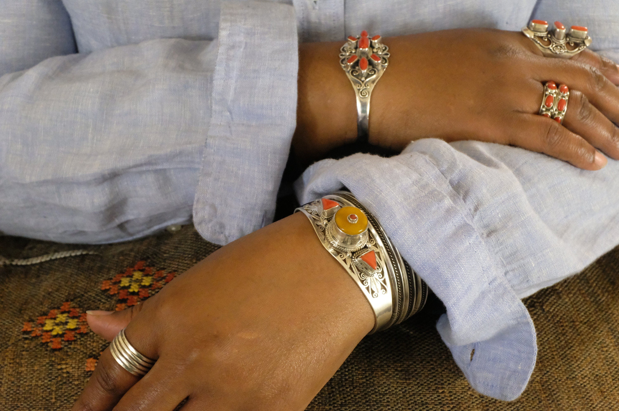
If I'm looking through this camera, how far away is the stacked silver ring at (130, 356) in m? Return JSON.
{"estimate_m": 0.229}
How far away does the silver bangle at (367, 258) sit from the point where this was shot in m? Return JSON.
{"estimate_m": 0.241}
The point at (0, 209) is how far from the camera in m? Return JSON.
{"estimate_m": 0.327}
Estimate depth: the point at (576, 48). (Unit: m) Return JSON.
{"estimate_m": 0.326}
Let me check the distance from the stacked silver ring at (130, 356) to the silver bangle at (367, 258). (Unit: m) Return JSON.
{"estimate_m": 0.112}
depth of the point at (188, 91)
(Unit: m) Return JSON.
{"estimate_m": 0.307}
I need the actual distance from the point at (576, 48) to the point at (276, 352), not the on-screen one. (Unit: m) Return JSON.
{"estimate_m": 0.260}
